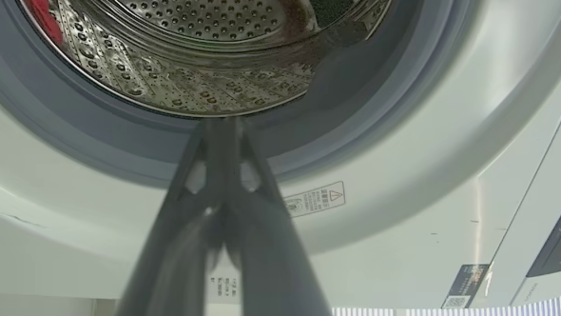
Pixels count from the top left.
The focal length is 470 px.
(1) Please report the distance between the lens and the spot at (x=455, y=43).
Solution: 0.316 m
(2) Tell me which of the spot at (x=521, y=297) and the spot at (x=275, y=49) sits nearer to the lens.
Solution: the spot at (x=521, y=297)
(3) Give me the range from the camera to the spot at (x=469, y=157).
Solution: 0.365 m
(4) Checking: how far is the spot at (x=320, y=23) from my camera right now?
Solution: 0.712 m
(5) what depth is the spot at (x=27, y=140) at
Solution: 0.357 m
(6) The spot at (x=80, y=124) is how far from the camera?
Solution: 0.358 m
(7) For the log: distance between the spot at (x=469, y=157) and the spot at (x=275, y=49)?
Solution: 0.448 m
